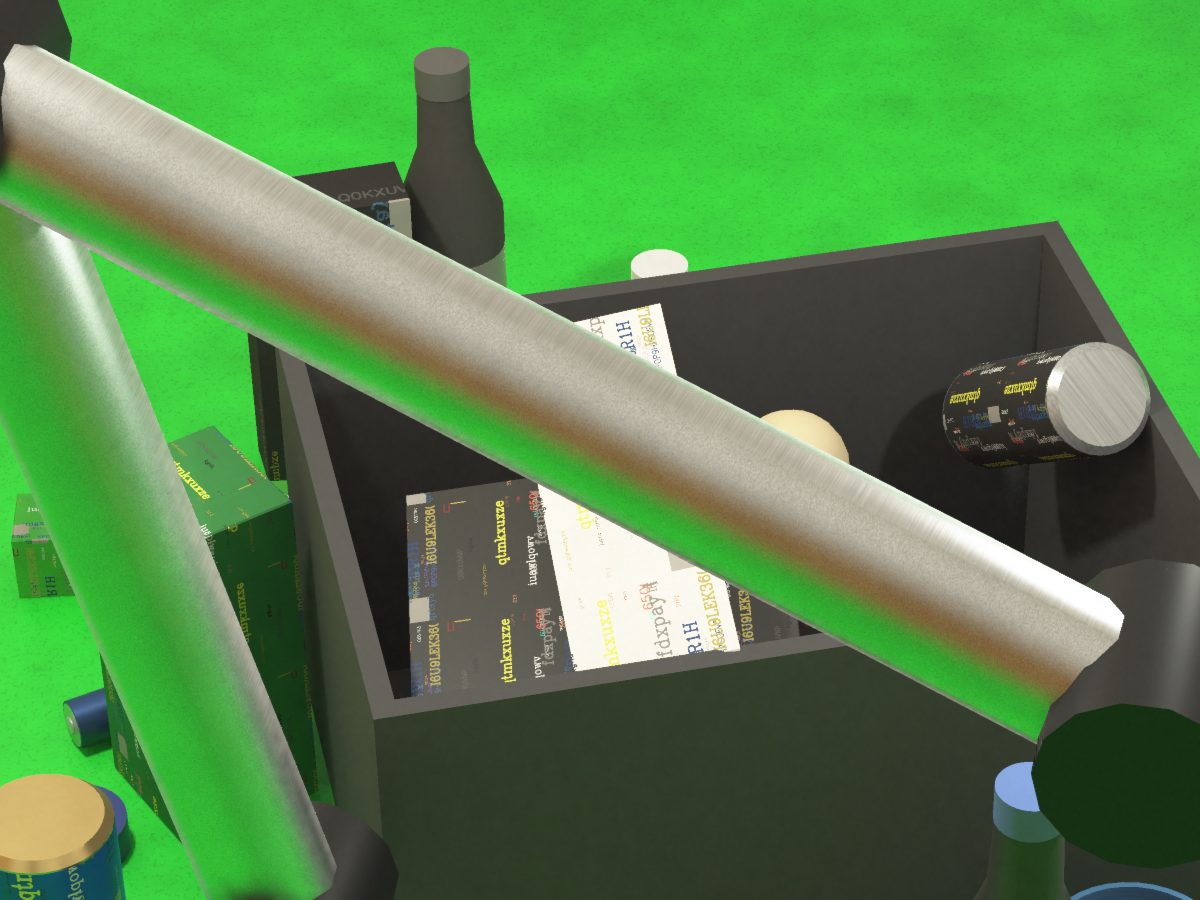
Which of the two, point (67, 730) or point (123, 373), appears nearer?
point (123, 373)

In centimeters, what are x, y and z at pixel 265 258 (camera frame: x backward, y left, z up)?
(-123.3, 11.5, 6.6)

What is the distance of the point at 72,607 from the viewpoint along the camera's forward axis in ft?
6.34

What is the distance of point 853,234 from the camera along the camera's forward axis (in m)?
2.21

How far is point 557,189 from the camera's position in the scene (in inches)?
89.01

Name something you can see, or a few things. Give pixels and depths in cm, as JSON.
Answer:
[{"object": "can", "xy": [1047, 406], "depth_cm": 166.7}]

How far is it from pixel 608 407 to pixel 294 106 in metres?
1.17

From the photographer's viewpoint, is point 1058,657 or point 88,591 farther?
point 88,591

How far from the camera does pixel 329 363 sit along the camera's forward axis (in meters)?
1.24

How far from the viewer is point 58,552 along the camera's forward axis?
136.9cm

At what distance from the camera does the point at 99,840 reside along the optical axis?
5.269ft

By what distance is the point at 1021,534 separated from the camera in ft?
6.29

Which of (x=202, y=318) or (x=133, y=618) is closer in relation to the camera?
(x=133, y=618)

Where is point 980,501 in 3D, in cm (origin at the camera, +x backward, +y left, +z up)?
(-189.8, -20.1, -2.7)

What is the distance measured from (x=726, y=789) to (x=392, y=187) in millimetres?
485

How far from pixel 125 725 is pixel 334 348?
59.6 cm

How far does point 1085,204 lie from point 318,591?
2.354 feet

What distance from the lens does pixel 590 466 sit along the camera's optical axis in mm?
1220
